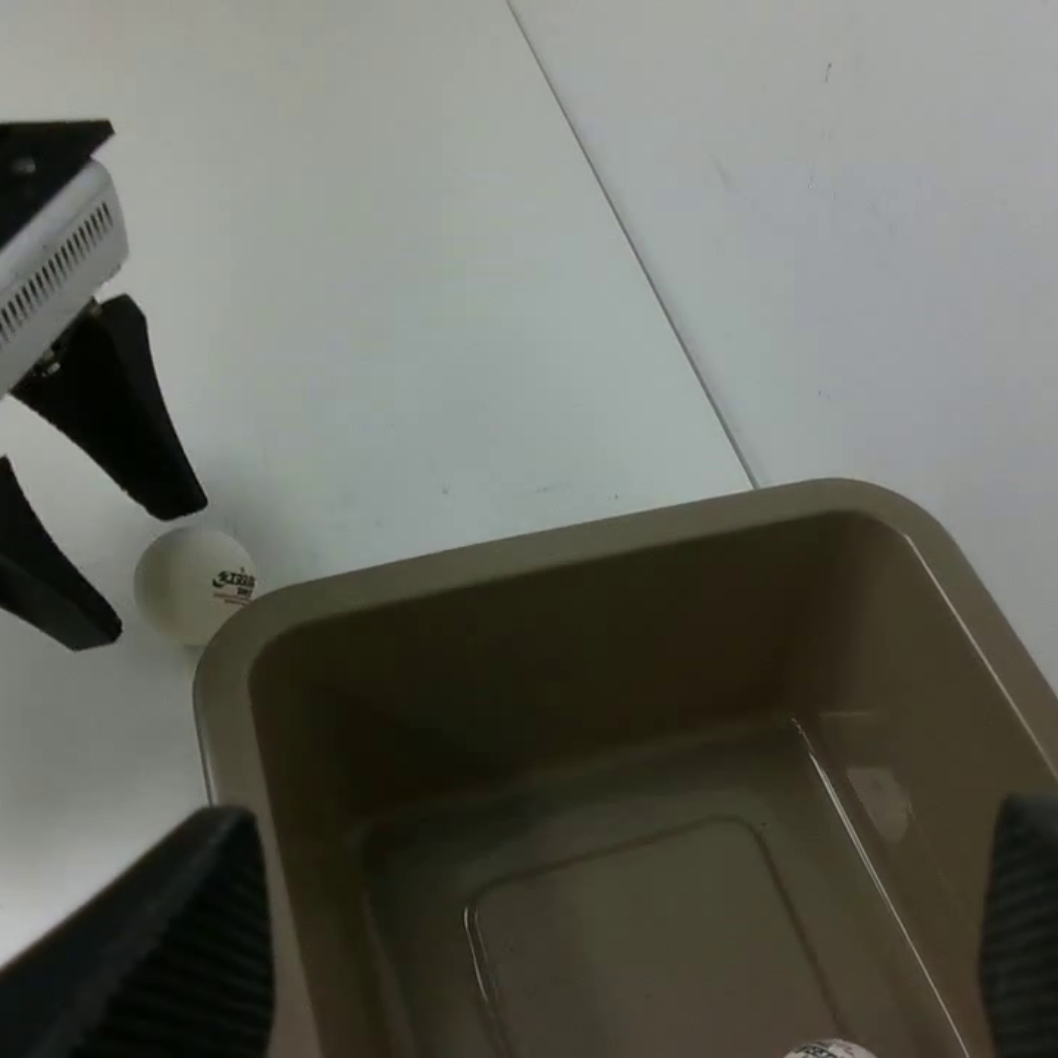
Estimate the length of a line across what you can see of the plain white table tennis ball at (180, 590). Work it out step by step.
Real size ≈ 3.9 cm
Endpoints: (150, 621), (234, 539)
Size in the image = √((234 - 150)² + (621 - 539)²) = 117 px
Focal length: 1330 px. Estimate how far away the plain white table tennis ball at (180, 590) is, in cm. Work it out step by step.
Distance from the camera = focal length × real size / size in the image = 1330 × 3.9 / 117 = 44.3 cm
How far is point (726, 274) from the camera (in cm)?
54.7
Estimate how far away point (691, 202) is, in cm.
57.1
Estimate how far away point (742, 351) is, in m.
0.548
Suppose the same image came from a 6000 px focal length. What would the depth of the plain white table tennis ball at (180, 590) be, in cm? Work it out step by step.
Distance from the camera = focal length × real size / size in the image = 6000 × 3.9 / 117 = 200.0 cm
